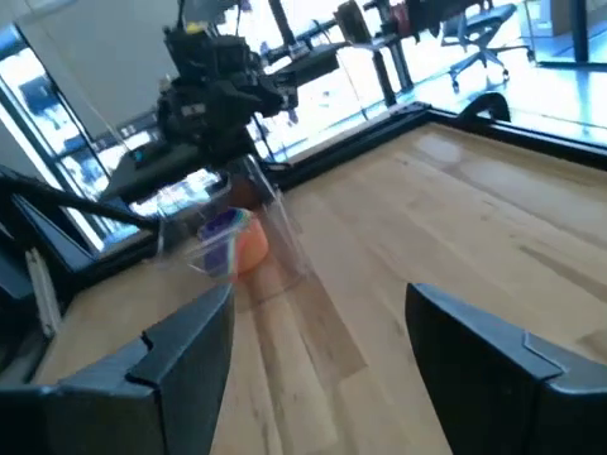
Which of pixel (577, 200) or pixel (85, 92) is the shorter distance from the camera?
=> pixel (577, 200)
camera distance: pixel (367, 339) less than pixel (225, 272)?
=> yes
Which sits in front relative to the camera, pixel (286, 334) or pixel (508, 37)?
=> pixel (286, 334)
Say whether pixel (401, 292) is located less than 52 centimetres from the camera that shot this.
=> yes
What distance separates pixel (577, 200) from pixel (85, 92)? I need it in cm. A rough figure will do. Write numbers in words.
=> three hundred forty-seven centimetres
